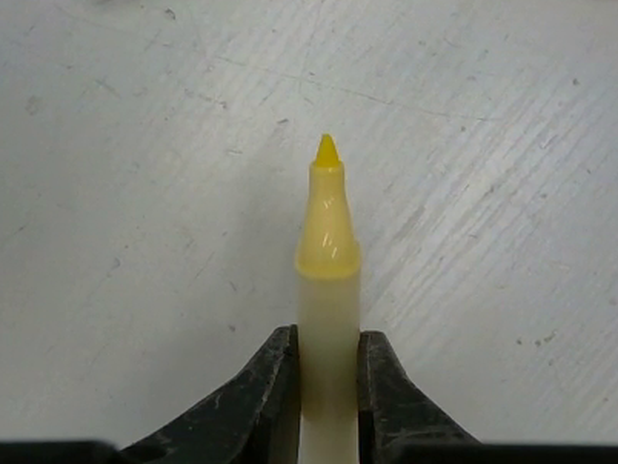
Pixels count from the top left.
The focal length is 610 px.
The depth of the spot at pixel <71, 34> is 6 inches.
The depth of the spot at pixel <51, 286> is 6 inches.
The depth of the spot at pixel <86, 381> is 6 inches.
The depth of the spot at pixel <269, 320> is 7 inches.
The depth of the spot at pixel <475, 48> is 7 inches.
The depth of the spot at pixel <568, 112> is 7 inches.
